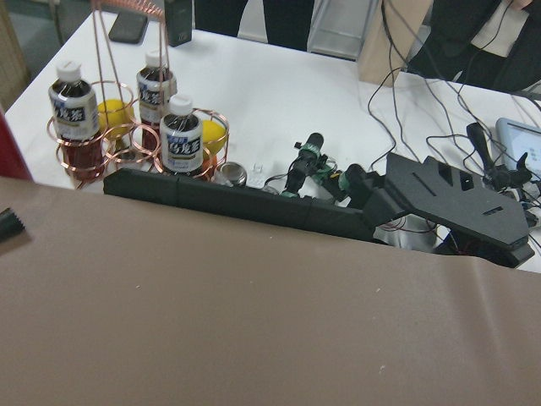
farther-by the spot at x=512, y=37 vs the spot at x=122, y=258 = 0.670 metres
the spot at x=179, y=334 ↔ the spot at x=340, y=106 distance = 0.701 metres
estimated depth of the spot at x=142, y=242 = 0.517 metres
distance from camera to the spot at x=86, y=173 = 0.660 metres
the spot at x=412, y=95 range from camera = 1.044 metres
